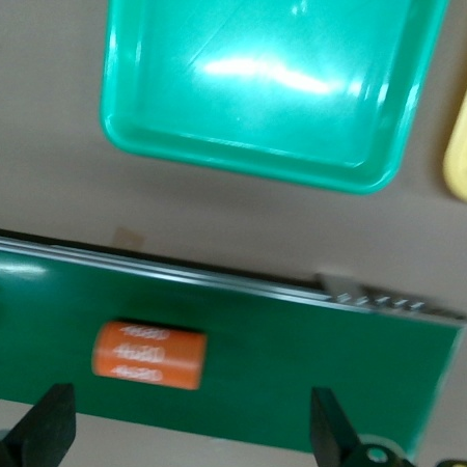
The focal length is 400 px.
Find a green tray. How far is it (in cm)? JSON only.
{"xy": [287, 90], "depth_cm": 33.8}
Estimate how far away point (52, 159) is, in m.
0.370
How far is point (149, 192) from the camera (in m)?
0.373
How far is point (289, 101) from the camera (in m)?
0.340
